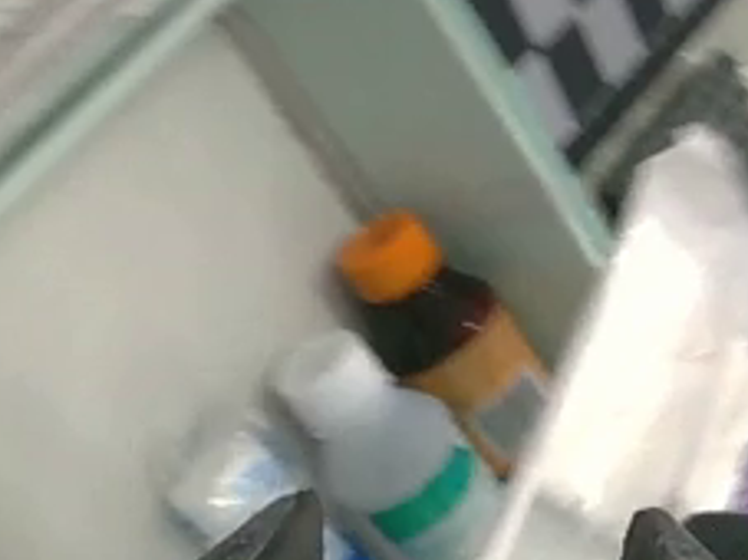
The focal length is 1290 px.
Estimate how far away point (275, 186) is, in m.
0.40
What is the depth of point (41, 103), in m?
0.26
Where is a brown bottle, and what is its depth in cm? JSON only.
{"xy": [443, 331], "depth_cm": 41.7}
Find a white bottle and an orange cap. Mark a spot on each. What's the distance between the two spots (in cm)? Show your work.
White bottle: at (400, 462), depth ≈ 39.1 cm
Orange cap: at (390, 255), depth ≈ 40.7 cm
Difference across the image ≈ 6.4 cm
Depth difference = 40.7 − 39.1 = 1.6 cm
Distance = √(difference across the image² + depth difference²) = √(6.4² + 1.6²) = 6.6 cm
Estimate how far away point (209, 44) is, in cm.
38.2
